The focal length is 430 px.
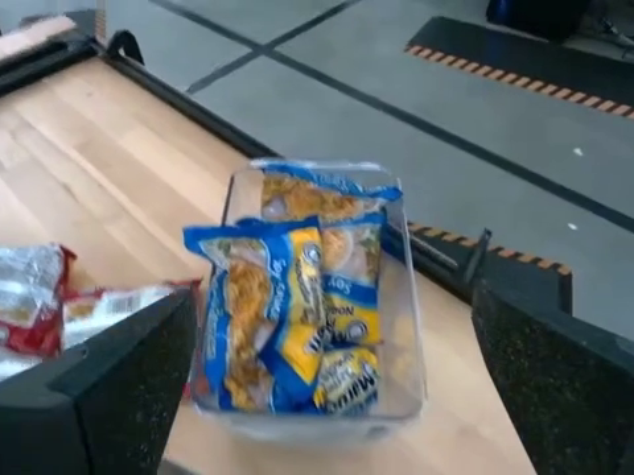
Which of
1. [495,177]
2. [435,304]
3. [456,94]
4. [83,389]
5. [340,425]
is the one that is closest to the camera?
[83,389]

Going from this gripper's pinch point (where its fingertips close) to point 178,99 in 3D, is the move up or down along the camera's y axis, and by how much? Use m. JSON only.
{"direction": "up", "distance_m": 0.222}

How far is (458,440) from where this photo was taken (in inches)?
13.92

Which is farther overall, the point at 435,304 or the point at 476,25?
the point at 476,25

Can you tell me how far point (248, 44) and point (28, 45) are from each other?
6.332 feet

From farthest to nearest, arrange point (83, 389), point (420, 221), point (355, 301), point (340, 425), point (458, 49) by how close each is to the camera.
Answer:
point (458, 49)
point (420, 221)
point (355, 301)
point (340, 425)
point (83, 389)

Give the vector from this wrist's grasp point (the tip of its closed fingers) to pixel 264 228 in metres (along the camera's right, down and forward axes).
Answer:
(-0.047, -0.025, 0.230)

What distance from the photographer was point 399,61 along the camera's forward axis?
2339 mm

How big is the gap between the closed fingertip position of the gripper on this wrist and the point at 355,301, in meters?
0.24

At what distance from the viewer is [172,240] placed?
473mm

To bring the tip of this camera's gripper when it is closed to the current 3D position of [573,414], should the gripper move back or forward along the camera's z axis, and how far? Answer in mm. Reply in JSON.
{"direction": "back", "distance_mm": 34}

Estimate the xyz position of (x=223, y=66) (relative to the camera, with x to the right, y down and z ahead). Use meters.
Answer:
(-0.512, -0.938, 2.321)

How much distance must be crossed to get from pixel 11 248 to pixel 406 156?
5.393 feet

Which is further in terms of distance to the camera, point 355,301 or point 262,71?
point 262,71

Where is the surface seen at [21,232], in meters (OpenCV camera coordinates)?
(-0.342, -0.005, 0.476)

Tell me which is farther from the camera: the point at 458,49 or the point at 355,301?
the point at 458,49

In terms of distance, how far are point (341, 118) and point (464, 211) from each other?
746 millimetres

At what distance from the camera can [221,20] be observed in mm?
2641

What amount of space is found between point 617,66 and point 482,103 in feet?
2.69

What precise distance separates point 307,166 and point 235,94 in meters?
1.92

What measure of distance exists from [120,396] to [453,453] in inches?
13.63

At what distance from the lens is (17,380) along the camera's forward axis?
60 mm

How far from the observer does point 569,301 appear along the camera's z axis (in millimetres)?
1367

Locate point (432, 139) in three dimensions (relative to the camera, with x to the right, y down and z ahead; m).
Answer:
(0.512, -0.438, 1.933)

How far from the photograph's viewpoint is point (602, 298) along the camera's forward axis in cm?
142.6

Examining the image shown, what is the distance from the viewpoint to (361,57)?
237.2cm

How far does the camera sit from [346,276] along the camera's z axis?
1.129 ft
